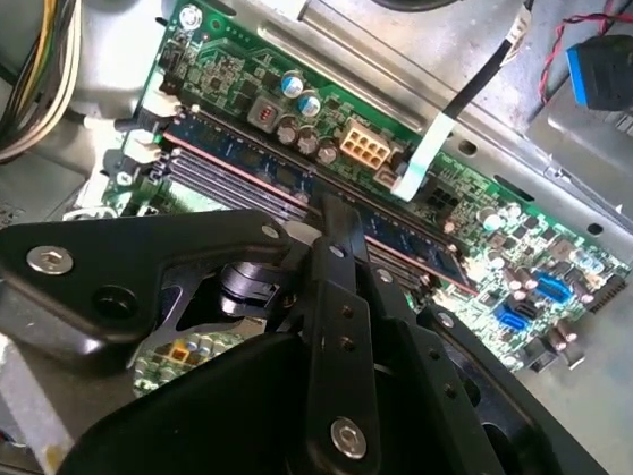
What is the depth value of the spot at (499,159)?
It's 204 millimeters away.
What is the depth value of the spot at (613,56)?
It's 136 millimeters away.
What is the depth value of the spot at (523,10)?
It's 152 millimeters away.
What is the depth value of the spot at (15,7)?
It's 165 millimeters away.
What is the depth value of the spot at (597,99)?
It's 149 millimeters away.
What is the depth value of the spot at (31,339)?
It's 65 millimeters away.
